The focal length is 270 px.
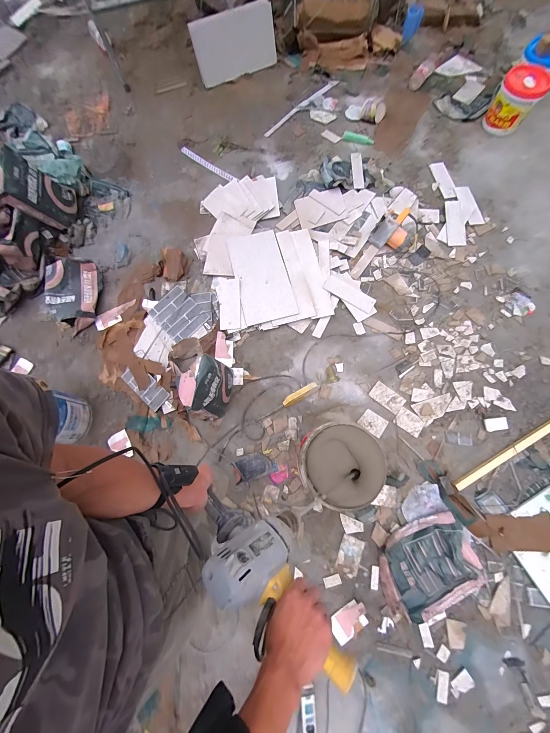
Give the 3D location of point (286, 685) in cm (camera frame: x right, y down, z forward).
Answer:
(1.5, 41.3, 35.3)

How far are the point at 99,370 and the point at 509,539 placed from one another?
2.208 metres

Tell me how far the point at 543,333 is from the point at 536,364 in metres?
0.181

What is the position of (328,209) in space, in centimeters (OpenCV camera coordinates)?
(33.6, -97.7, 169.8)

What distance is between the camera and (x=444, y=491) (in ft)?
4.213

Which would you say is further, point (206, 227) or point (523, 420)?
point (206, 227)

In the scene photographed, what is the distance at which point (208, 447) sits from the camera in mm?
1409

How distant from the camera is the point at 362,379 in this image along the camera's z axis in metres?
1.465

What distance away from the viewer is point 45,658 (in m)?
0.192

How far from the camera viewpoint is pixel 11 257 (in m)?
1.572

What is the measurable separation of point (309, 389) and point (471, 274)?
3.865 ft

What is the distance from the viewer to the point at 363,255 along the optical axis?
1621mm

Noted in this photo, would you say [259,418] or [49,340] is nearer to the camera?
[259,418]

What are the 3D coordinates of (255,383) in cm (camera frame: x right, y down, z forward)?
(-10.4, 9.0, 148.6)

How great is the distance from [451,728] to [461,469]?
1.005m

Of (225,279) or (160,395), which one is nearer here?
(160,395)

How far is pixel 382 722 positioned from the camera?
110.5cm

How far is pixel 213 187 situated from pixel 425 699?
2857mm

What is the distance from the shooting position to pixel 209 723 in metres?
0.333

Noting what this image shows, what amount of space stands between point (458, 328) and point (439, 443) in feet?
2.099

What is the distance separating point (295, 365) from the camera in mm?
1508
